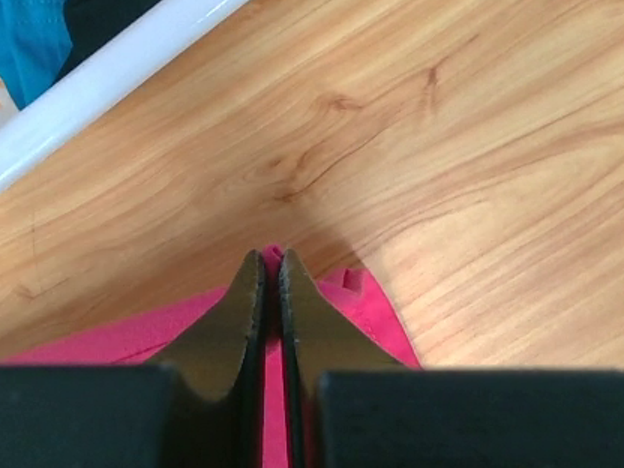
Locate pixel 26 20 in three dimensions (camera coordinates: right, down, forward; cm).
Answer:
(-10.0, -7.5, 19.3)

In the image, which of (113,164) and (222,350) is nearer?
(222,350)

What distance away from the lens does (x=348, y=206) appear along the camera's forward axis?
0.243m

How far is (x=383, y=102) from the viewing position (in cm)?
24.0

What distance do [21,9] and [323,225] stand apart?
0.140m

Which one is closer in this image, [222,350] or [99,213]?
[222,350]

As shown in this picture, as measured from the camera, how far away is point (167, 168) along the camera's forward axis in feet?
0.806

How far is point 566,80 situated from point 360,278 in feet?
0.380

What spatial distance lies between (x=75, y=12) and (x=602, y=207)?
0.208 meters

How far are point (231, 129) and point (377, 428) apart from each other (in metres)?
0.220

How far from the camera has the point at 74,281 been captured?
250mm

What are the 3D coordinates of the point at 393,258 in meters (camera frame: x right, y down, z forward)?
(0.033, 0.010, 0.243)

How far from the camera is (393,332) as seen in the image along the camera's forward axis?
0.788 feet

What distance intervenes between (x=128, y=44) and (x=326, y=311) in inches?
3.34

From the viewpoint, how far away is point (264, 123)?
24.3cm

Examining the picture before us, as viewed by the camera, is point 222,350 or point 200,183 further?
point 200,183

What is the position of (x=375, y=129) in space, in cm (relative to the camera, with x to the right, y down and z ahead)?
(2.6, -4.3, 24.1)

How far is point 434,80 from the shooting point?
239 millimetres

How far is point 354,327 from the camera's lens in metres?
0.099

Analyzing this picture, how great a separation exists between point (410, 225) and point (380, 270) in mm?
22

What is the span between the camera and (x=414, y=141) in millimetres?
240
